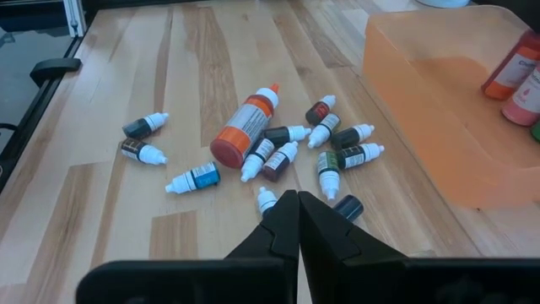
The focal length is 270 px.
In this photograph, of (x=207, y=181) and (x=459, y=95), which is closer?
(x=207, y=181)

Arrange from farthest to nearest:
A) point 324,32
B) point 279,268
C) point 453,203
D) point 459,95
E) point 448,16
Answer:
point 324,32, point 448,16, point 459,95, point 453,203, point 279,268

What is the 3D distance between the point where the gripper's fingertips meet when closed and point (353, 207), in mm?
129

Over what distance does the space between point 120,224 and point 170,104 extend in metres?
0.159

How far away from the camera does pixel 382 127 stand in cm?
30.5

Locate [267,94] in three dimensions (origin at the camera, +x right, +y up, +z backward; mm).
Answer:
(-3, 64, -298)

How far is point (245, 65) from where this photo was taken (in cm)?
39.2

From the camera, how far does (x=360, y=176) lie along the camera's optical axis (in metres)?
0.261

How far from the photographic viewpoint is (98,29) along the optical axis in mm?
475

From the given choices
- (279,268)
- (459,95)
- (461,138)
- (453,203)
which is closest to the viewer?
(279,268)

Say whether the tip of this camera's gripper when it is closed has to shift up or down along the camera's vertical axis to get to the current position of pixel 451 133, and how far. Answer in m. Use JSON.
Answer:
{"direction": "up", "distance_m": 0.035}

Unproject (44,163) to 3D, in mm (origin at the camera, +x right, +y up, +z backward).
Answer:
(-230, -10, -275)

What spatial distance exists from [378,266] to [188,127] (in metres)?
0.291

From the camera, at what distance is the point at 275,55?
0.408 m

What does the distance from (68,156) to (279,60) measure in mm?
287

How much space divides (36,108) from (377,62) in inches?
16.60

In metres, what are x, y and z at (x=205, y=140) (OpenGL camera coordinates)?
(-0.070, 0.014, -0.295)

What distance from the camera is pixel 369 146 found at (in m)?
0.265

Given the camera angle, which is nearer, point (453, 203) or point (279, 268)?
point (279, 268)

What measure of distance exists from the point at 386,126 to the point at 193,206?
0.222 meters

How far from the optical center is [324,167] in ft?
0.812

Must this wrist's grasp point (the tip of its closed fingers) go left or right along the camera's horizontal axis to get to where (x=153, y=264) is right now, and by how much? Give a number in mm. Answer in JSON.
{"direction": "left", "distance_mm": 26}

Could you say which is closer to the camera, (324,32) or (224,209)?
(224,209)

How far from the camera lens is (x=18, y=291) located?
197mm

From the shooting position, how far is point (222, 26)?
1.555 ft

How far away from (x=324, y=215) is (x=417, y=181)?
0.704 ft

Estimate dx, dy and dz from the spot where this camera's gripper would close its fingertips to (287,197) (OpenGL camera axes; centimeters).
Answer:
(-0.5, 0.3, 1.1)
